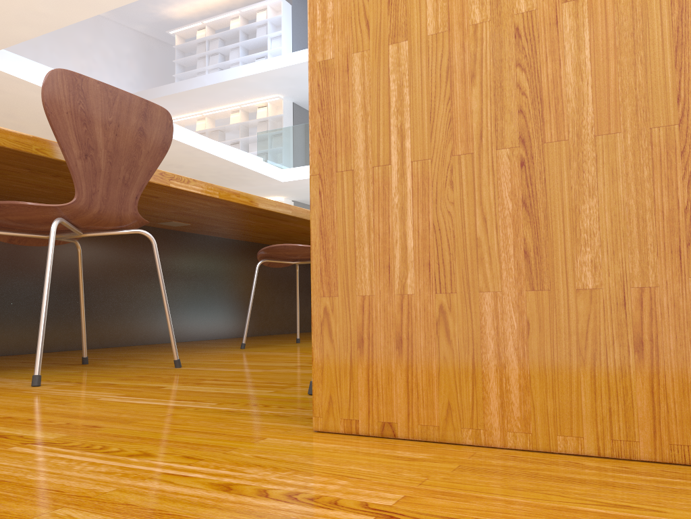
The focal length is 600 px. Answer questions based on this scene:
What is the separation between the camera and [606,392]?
0.57 meters

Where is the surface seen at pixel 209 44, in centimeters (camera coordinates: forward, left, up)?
(1294, 294, 465)

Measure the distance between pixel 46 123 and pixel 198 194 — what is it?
6.73m

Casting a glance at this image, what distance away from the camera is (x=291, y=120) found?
12.0m

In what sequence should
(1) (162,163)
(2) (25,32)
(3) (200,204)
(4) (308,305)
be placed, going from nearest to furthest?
(3) (200,204), (4) (308,305), (2) (25,32), (1) (162,163)

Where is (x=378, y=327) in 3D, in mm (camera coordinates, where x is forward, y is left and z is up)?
(686, -38, -78)

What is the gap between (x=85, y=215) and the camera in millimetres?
1417

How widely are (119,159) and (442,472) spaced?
1.22m

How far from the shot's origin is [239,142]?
12246 millimetres

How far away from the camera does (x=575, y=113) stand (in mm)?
601

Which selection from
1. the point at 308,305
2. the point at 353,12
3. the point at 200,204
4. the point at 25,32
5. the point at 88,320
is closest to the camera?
the point at 353,12

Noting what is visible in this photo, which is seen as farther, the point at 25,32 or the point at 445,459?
the point at 25,32

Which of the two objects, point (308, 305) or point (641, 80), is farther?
point (308, 305)

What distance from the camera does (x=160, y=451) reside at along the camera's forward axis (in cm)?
63

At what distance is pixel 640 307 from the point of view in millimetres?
562

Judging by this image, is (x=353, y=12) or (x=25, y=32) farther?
(x=25, y=32)

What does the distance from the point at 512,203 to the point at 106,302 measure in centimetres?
233

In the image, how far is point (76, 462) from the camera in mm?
589

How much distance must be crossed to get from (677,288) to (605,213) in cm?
9

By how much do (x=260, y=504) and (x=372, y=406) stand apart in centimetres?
25

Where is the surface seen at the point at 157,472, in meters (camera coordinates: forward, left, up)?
(0.55, 0.17, -0.19)

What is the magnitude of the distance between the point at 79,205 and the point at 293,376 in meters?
0.63

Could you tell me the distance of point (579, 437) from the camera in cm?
58
